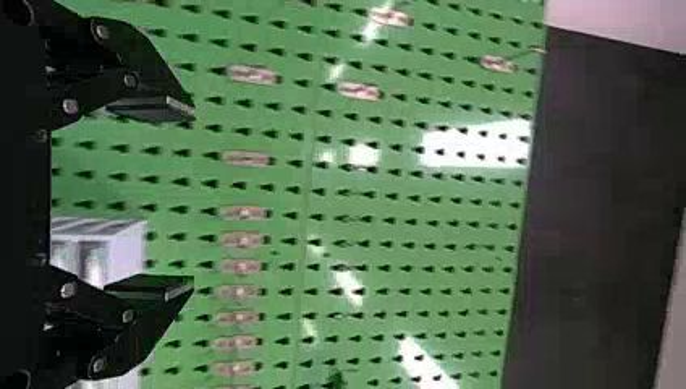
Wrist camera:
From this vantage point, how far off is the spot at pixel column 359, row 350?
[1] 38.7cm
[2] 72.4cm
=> 2
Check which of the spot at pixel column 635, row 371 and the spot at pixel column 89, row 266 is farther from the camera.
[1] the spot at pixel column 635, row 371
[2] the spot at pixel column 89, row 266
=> 1
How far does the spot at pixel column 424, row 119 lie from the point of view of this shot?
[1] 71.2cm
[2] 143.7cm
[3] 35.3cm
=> 1
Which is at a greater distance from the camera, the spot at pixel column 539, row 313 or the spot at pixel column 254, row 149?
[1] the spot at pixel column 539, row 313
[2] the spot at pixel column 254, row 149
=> 1
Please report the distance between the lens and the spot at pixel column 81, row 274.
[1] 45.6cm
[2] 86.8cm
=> 1
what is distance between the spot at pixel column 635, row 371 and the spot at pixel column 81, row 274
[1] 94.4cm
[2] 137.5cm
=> 2
